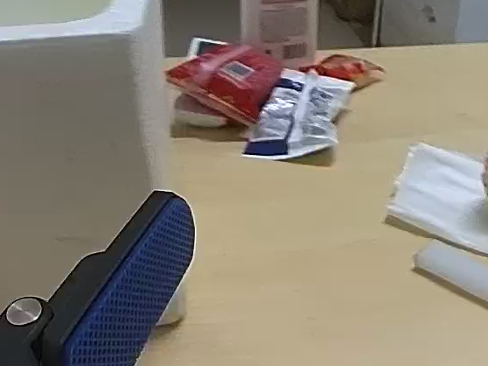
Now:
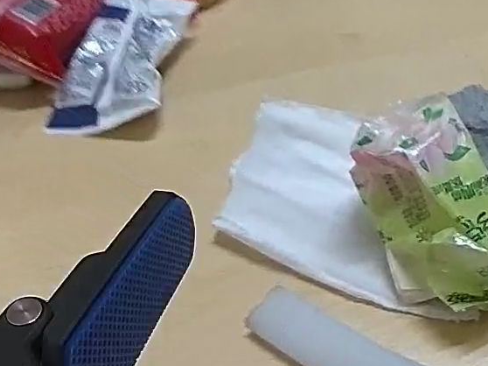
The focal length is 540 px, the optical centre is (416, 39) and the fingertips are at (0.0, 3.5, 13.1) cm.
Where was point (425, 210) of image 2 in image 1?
out of view
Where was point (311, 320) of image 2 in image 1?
[456, 256]
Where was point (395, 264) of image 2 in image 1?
out of view
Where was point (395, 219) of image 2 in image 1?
out of view
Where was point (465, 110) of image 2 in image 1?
out of view
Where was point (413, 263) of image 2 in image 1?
out of view
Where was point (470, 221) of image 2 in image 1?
out of view
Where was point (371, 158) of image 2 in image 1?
out of view
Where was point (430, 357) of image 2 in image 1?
out of view
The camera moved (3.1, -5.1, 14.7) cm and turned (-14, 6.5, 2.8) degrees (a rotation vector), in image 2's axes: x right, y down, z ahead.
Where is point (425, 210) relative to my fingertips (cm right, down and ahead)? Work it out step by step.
Match in image 1: out of view, so can't triangulate
Depth: about 19.3 cm
Right of the camera: about 0.3 cm
Down from the camera: about 6.4 cm
Offset = (right, down, depth) - fingertips = (0.3, 6.4, 19.3) - (0.0, 3.5, 13.1) = (0.3, 2.9, 6.2) cm
Is that point where the fingertips would close? no
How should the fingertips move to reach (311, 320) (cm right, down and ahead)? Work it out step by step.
Match in image 1: (456, 256)
Lens distortion: noticeable, but triangulation still works here
Corrected for the turn = (456, 256) rotated by (14, -6.5, -2.8) degrees = (401, 113)
Disparity in y = 113 - 320 = -207 px
Pixels from centre = 113 - 39 = 74 px
Depth = (focal length * move down - pixels from centre * move ahead) / disparity = (540 * (-5.1) - 74 * 14.7) / (-207) = (-2754 - 1087.8) / (-207) = -3841.8 / (-207) = 18.6 cm
Right of the camera: about -4.1 cm
Down from the camera: about 10.9 cm
Offset = (right, down, depth) - fingertips = (-4.1, 10.9, 18.6) - (0.0, 3.5, 13.1) = (-4.1, 7.4, 5.5) cm
Is that point where the fingertips would close? no
